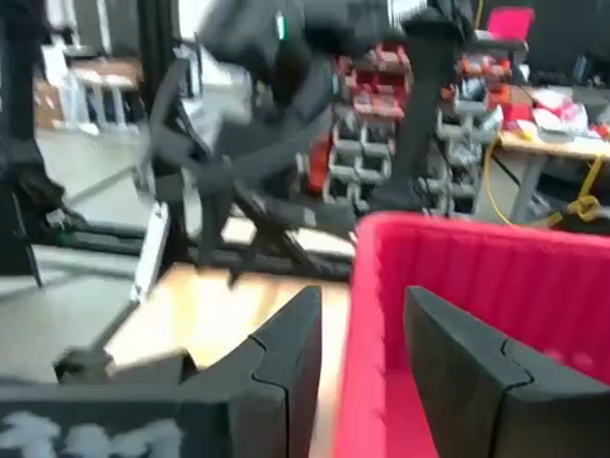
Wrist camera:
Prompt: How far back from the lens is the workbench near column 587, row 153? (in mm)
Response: Around 1878 mm.

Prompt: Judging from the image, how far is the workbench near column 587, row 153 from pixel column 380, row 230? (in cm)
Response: Around 197.9 cm.

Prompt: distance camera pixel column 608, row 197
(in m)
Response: Around 2.370 m.

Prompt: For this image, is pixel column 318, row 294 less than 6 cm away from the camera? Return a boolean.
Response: False

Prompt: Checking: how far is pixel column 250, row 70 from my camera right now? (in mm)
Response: Around 305 mm.

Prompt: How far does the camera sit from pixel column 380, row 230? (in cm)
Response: Around 40.1 cm.

